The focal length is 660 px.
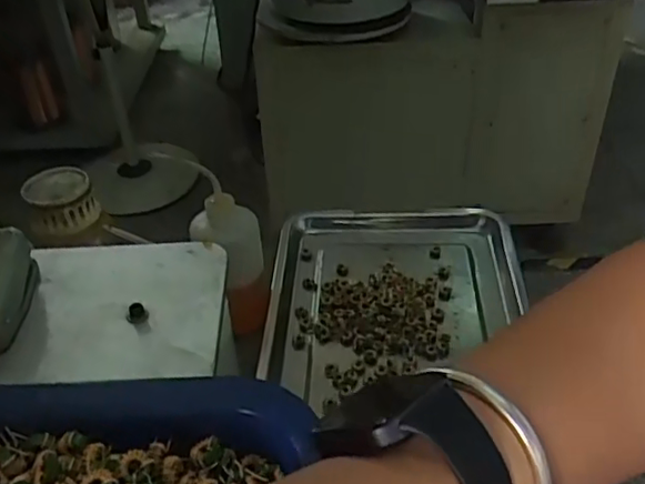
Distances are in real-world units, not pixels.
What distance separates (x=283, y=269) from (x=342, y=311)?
11.3 cm

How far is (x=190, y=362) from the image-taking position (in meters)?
0.364

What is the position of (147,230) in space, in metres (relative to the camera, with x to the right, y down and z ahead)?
(-0.536, -0.036, 2.010)

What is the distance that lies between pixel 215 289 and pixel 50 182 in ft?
0.933

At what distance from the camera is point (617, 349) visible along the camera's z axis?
0.878 feet

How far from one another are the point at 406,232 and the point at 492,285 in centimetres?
14.1

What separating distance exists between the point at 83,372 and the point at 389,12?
1.147 m

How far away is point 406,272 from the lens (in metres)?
0.804

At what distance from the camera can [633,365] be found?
0.259 meters

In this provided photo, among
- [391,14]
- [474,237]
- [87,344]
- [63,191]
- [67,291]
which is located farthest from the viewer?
[391,14]

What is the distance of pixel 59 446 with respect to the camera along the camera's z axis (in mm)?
289

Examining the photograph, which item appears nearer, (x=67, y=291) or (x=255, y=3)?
(x=67, y=291)

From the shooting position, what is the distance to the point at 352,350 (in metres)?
0.716

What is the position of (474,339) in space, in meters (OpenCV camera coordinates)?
(0.168, 0.108, 0.728)

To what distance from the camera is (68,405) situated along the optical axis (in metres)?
0.300

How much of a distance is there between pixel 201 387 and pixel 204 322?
0.305 ft

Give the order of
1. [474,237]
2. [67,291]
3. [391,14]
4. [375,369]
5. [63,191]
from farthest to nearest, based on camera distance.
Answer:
1. [391,14]
2. [474,237]
3. [375,369]
4. [63,191]
5. [67,291]

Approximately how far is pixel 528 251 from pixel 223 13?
1124mm

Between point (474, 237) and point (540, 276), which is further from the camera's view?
point (540, 276)

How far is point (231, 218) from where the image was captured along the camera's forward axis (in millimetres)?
706

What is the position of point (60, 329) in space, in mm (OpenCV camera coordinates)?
(-156, 52, 393)

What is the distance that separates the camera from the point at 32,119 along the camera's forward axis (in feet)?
7.175

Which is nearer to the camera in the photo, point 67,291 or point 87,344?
point 87,344
